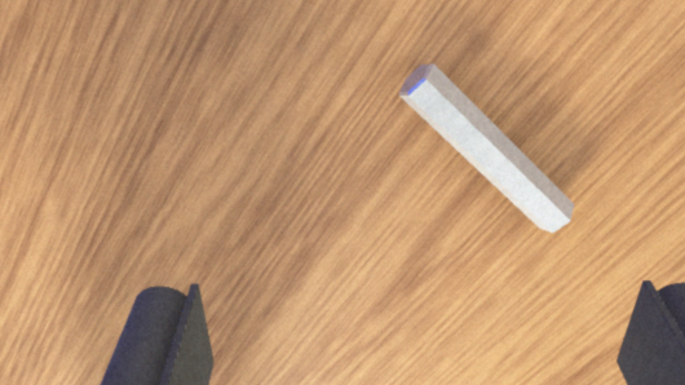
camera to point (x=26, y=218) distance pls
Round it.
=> Close to 16 centimetres.
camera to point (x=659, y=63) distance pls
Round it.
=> Close to 13 centimetres.
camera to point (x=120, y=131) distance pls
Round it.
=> Close to 15 centimetres.
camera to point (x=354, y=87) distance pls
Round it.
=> Close to 14 centimetres.
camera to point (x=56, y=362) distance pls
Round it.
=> Close to 19 centimetres.
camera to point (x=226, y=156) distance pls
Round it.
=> Close to 15 centimetres.
